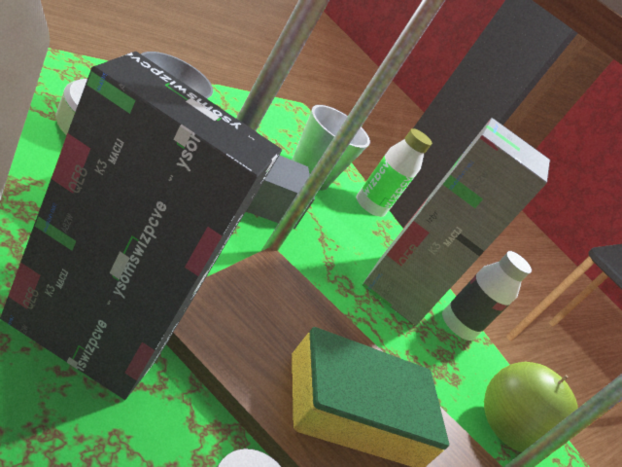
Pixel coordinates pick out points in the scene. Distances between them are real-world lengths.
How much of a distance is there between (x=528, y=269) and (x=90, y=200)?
0.452m

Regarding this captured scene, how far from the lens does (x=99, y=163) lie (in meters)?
0.319

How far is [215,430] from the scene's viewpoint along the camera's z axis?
1.358 ft

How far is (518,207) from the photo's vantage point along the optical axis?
547mm

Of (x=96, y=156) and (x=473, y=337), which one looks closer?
(x=96, y=156)

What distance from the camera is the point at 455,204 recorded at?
567 millimetres

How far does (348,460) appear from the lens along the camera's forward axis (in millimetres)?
435

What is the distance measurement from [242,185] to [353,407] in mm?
199

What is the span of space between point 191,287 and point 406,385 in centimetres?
21.1

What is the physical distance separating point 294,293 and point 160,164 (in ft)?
0.848

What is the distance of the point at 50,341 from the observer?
389mm

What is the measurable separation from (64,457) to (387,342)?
31.8 centimetres

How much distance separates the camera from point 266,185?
610 mm

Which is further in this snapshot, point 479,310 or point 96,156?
point 479,310

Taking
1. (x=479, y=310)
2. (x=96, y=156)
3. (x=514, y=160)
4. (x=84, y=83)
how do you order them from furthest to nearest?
(x=479, y=310) > (x=84, y=83) > (x=514, y=160) > (x=96, y=156)

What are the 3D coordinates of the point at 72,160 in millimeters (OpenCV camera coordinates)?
(-125, -38, 323)

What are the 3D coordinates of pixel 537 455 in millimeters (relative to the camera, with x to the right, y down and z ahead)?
(181, 177, 490)

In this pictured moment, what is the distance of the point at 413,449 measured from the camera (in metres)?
0.446

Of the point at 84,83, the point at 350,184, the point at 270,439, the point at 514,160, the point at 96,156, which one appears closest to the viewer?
the point at 96,156

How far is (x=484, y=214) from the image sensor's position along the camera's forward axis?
0.561 m

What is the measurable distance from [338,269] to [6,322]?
33.1 centimetres

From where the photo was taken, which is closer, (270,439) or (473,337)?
(270,439)

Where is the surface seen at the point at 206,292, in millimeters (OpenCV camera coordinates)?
(-83, 47, 488)
